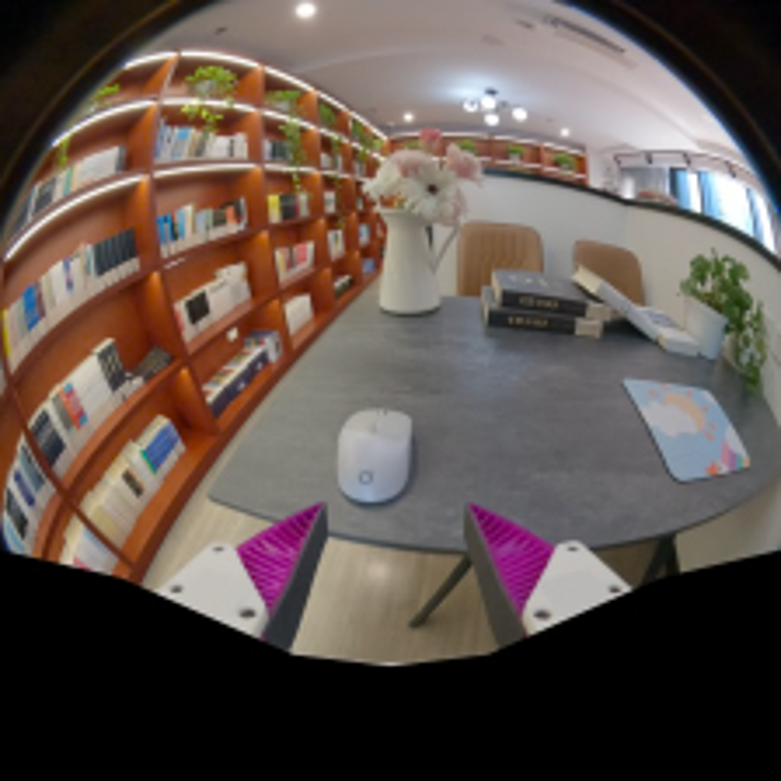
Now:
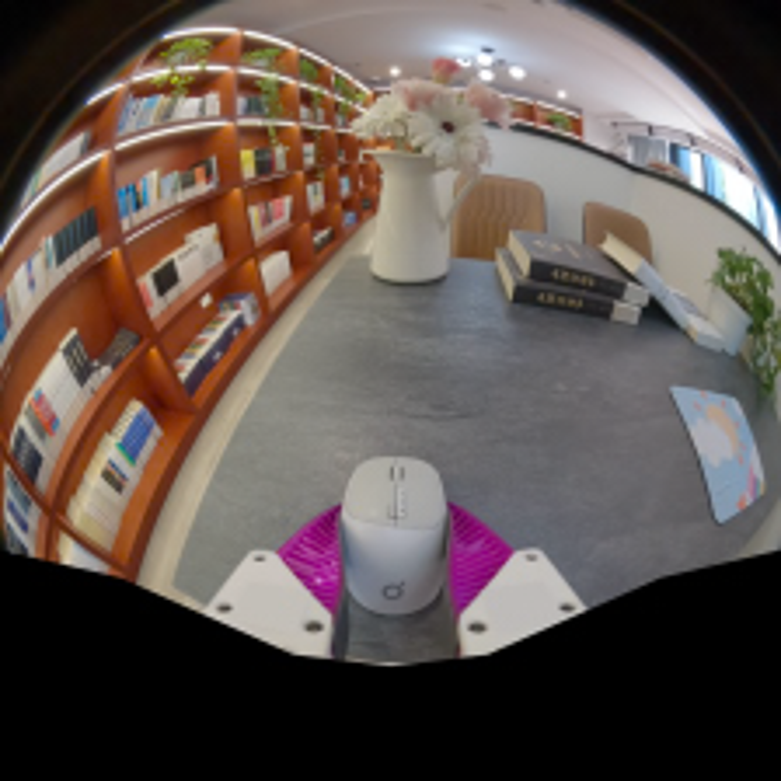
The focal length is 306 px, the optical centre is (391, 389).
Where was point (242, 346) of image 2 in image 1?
[265, 380]
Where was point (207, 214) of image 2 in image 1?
[237, 253]
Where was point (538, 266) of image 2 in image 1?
[508, 295]
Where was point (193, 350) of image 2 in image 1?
[219, 378]
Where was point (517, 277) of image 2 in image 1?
[491, 305]
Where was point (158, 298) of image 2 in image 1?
[190, 325]
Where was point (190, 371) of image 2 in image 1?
[215, 397]
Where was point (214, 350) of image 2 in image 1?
[239, 380]
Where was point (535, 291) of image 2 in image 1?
[505, 315]
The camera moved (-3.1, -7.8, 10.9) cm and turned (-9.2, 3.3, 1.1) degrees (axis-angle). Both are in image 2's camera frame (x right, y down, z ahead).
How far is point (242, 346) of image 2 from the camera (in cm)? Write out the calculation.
In image 1: (265, 380)
Lens distortion: too large to triangulate
Depth ≈ 153.9 cm
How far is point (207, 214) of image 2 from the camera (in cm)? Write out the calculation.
In image 1: (237, 253)
Lens distortion: too large to triangulate
Depth ≈ 128.6 cm
